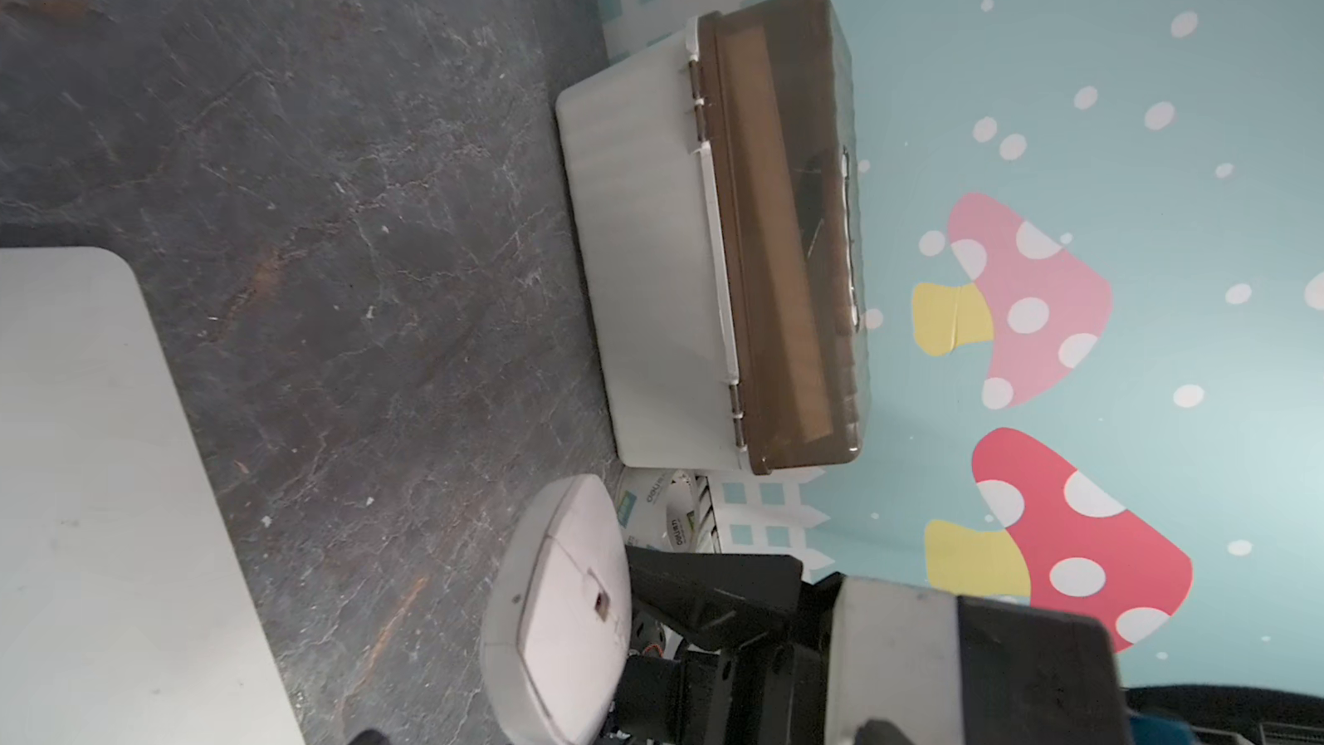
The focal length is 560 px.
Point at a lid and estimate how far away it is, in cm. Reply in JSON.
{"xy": [775, 59], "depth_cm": 38.6}
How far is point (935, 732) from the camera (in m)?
0.108
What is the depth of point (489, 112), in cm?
39.6
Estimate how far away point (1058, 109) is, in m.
0.457
